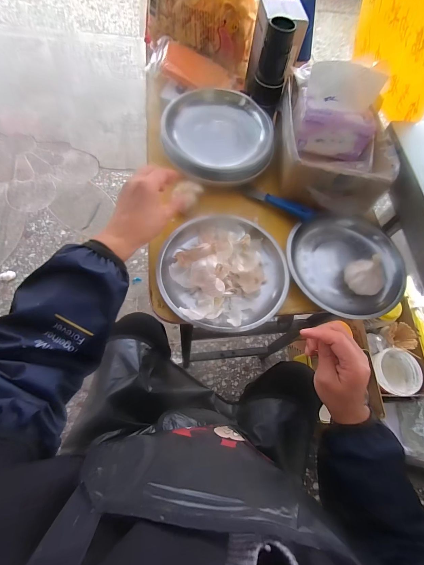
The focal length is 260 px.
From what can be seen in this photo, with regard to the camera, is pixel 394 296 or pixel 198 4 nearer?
pixel 394 296

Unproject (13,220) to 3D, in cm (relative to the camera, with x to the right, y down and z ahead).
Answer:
(-85.3, -26.6, 117.0)

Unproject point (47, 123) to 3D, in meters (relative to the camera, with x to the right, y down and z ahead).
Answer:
(-0.852, -0.824, 1.422)

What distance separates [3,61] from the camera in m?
1.567

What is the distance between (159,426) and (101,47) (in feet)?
7.259

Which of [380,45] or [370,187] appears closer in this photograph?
[370,187]

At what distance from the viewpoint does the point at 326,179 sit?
0.392 m

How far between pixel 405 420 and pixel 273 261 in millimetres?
664

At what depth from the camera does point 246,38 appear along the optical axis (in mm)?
531

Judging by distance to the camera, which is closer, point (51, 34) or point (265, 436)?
point (265, 436)

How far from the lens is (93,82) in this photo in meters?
1.563

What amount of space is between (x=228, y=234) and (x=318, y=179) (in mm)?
155

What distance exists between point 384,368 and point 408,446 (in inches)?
8.38

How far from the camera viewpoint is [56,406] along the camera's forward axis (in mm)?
251

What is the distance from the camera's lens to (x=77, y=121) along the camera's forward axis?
1439 millimetres

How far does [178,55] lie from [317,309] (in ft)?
1.810

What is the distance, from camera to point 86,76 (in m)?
1.577

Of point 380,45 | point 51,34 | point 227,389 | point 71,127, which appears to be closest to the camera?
point 380,45

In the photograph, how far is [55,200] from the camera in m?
1.249

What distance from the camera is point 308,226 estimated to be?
1.433ft

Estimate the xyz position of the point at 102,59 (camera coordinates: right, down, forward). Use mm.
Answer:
(-666, -1356, 1668)

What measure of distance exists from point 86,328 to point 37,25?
94.70 inches

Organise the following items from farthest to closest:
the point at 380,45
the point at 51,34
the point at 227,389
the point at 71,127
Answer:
the point at 51,34 → the point at 71,127 → the point at 227,389 → the point at 380,45
